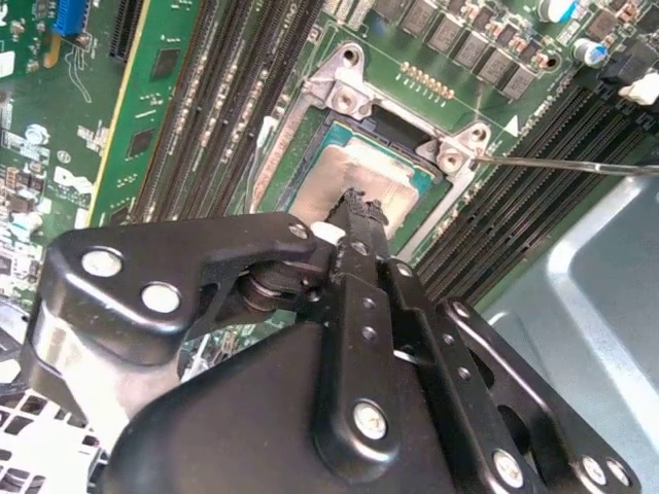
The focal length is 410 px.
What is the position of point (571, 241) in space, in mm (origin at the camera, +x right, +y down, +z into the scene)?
(107, -2, 177)

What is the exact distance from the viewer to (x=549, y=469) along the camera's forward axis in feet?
0.276

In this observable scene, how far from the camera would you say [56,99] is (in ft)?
0.492

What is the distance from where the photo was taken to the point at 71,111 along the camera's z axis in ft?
0.501

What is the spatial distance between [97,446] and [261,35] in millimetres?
245

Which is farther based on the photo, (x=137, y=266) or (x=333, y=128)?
(x=333, y=128)

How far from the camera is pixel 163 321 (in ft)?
0.210

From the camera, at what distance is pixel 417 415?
77 mm

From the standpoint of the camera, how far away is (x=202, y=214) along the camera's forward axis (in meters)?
0.174

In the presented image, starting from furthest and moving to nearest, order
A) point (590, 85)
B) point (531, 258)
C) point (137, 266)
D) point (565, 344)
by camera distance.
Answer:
point (531, 258) > point (565, 344) > point (590, 85) > point (137, 266)

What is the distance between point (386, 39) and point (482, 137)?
51 millimetres

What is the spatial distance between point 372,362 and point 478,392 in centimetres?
2.4

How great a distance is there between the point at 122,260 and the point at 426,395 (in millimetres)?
63

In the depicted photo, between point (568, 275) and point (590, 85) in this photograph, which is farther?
point (568, 275)

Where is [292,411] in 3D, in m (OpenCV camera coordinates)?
(-0.005, 0.026, 0.064)

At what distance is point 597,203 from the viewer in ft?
0.557

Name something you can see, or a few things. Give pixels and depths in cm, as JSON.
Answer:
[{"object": "socket", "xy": [561, 163], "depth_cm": 11.6}]

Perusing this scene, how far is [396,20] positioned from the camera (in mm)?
130
